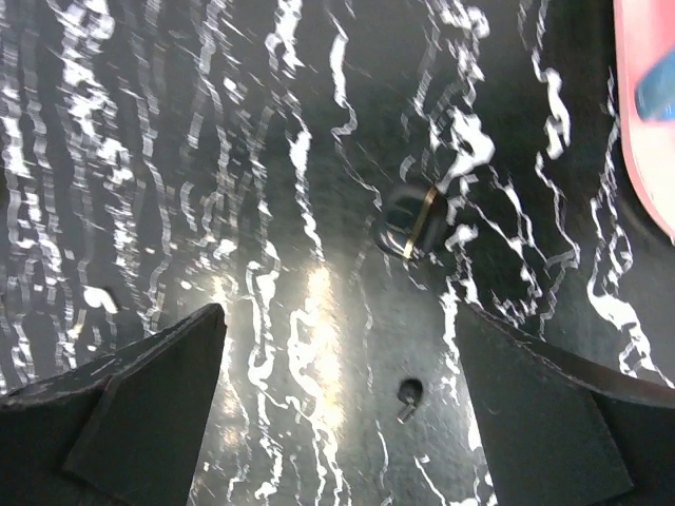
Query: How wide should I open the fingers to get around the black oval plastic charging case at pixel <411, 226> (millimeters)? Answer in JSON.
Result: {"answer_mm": 47}
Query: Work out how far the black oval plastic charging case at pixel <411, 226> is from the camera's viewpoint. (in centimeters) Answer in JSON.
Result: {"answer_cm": 27}
